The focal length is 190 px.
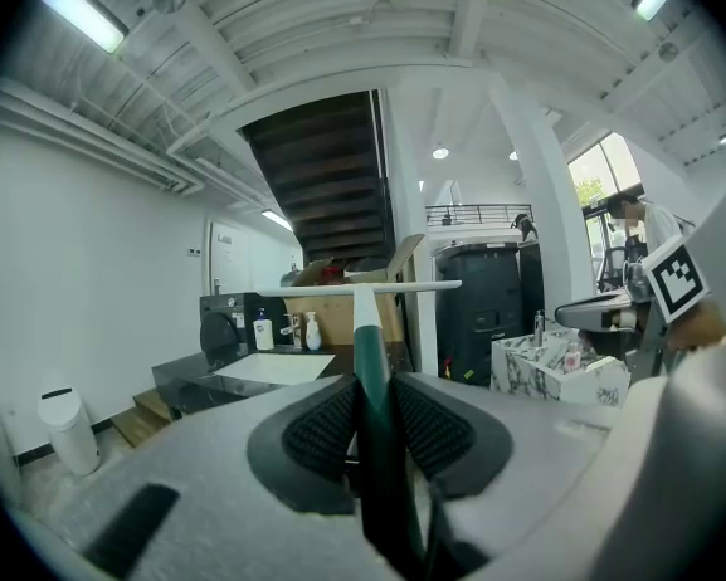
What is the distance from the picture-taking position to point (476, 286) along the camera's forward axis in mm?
1064

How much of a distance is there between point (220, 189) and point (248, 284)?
1.70 meters

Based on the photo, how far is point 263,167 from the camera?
1.69 meters

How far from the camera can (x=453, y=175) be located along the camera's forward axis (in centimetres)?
418.5

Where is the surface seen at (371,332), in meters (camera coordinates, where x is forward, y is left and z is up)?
(0.127, -0.006, -0.029)

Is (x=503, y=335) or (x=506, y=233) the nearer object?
(x=503, y=335)

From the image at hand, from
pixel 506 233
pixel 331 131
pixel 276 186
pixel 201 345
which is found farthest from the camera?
pixel 506 233

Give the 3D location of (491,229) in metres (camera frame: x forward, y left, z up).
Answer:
(5.268, -4.160, 1.963)

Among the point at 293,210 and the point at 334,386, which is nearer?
the point at 334,386

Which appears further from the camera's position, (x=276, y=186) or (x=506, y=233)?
(x=506, y=233)

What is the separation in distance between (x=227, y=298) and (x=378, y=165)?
1868 mm

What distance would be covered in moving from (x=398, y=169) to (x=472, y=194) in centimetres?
522.6

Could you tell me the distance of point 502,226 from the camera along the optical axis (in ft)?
17.07

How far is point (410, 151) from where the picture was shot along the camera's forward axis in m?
1.02

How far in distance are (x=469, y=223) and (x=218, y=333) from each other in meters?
6.61

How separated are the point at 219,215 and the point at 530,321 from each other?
158.17 inches

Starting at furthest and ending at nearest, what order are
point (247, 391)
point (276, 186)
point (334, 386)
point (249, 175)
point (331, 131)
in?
point (249, 175)
point (276, 186)
point (331, 131)
point (247, 391)
point (334, 386)

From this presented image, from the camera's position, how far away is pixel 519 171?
3873 mm

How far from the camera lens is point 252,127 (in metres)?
1.35

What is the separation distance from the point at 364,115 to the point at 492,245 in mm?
1588

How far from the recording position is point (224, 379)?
20.37 inches

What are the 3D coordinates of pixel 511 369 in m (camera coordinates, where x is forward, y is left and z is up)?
(0.613, -0.589, -0.321)

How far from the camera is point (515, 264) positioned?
1051 mm
